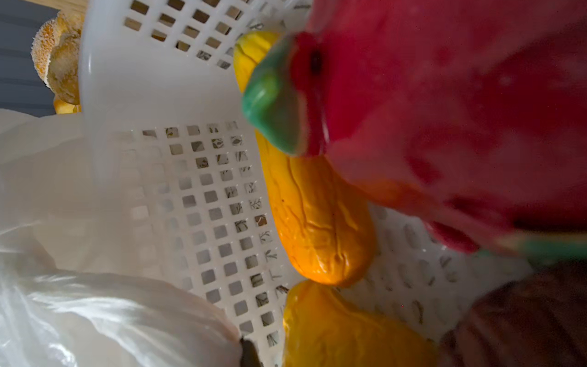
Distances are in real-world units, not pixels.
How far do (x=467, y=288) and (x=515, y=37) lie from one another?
11.9 cm

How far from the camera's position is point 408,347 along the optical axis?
0.406ft

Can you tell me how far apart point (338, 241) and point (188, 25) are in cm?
12.5

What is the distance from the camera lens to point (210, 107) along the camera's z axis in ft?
0.632

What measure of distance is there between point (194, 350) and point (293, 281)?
0.118m

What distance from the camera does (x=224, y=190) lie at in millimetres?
187

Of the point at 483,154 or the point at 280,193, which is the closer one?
the point at 483,154

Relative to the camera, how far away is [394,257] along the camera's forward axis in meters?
0.160

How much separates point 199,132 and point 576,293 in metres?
0.171

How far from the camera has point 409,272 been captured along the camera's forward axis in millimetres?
157

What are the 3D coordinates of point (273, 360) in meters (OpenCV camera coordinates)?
(-0.013, 0.093, 0.174)

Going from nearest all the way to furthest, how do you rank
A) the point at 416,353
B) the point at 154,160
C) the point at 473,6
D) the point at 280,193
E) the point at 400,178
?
1. the point at 473,6
2. the point at 400,178
3. the point at 416,353
4. the point at 280,193
5. the point at 154,160

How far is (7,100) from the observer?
443mm

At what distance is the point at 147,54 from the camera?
0.159 metres

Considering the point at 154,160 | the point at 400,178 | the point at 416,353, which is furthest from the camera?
the point at 154,160

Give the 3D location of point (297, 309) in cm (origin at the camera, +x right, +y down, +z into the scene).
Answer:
(0.0, 5.9, 15.8)

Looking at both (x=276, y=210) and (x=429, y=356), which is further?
(x=276, y=210)

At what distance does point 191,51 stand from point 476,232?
0.512 ft

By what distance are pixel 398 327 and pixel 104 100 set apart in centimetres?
17.8

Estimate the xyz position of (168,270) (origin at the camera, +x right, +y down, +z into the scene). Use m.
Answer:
(-0.068, 0.044, 0.156)

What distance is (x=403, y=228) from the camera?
15.7cm

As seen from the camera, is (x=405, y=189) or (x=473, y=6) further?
(x=405, y=189)

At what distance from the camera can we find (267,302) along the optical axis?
7.20 inches
